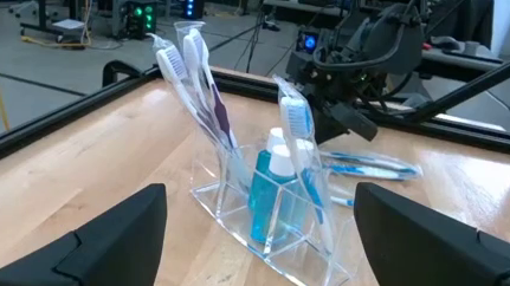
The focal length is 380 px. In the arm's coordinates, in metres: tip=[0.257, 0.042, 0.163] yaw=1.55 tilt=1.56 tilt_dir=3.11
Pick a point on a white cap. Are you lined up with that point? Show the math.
White cap: pixel (282, 167)
Going straight down, the gripper lands: below the picture
Gap right in the picture: about 0.054 m
Gap up in the picture: about 0.208 m
Picture right, in the arm's axes = (cos(yaw), sin(yaw)) = (cos(1.55), sin(1.55)) = (0.021, 1.000)
Picture up, in the arm's axes = (-sin(yaw), cos(yaw)) = (-1.000, 0.021)
Move = gap right * picture right + gap up * picture up = 0.054 * (0.021, 1.000) + 0.208 * (-1.000, 0.021) = (-0.207, 0.058) m
Goal = tip + move = (0.257, 0.042) + (-0.207, 0.058) = (0.050, 0.100) m
Distance to move = sqrt((-0.207)^2 + 0.058^2) = 0.215 m
Lined up (within 0.02 m)? 0.215 >= 0.02, so no
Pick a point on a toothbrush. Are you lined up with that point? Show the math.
Toothbrush: pixel (295, 108)
Going straight down, the gripper lands: below the picture
Gap right in the picture: about 0.049 m
Gap up in the picture: about 0.185 m
Picture right, in the arm's axes = (cos(yaw), sin(yaw)) = (cos(1.55), sin(1.55)) = (0.021, 1.000)
Picture up, in the arm's axes = (-sin(yaw), cos(yaw)) = (-1.000, 0.021)
Move = gap right * picture right + gap up * picture up = 0.049 * (0.021, 1.000) + 0.185 * (-1.000, 0.021) = (-0.184, 0.053) m
Goal = tip + move = (0.257, 0.042) + (-0.184, 0.053) = (0.073, 0.095) m
Distance to move = sqrt((-0.184)^2 + 0.053^2) = 0.191 m
Lined up (within 0.02 m)? 0.191 >= 0.02, so no
